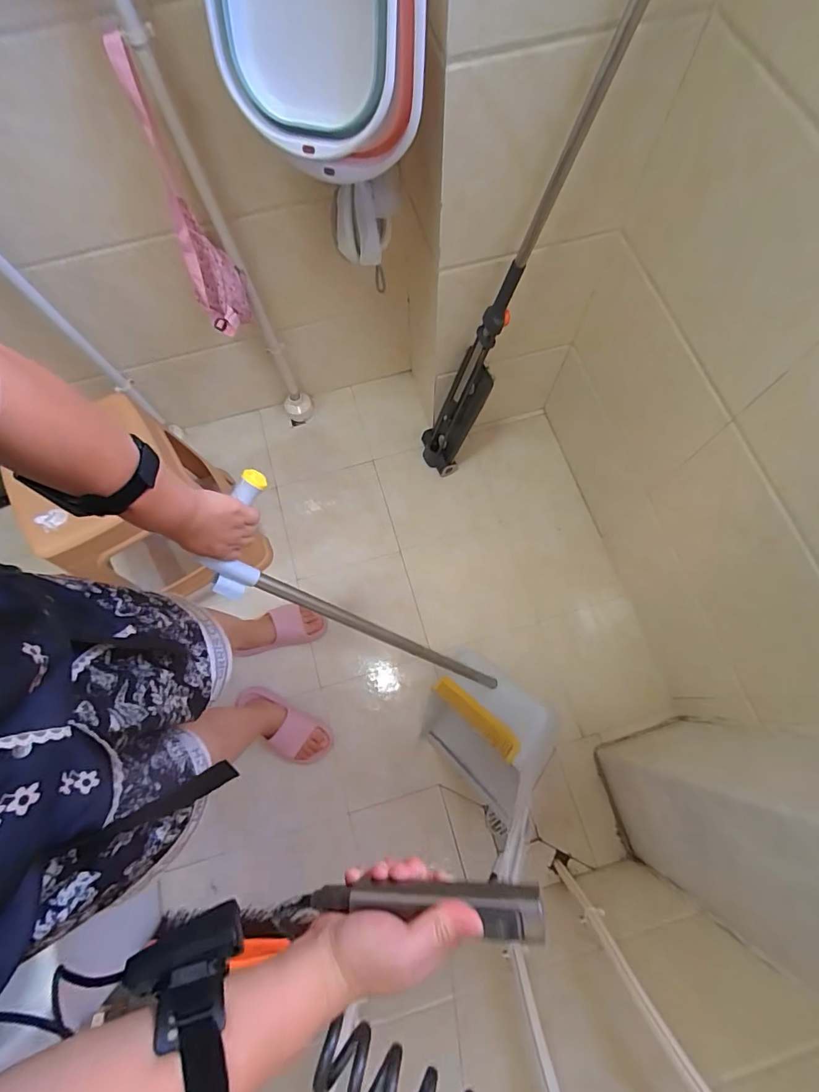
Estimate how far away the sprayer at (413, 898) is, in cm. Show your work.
Opposite edges: (311, 895), (545, 924)
Physical span ≈ 17.4 cm
Span in the image = √((545 - 311)² + (924 - 895)²) = 236 px
Focal length ≈ 460 px
Distance from the camera = focal length · physical span / span in the image = 460 · 17.4 / 236 = 33.9 cm
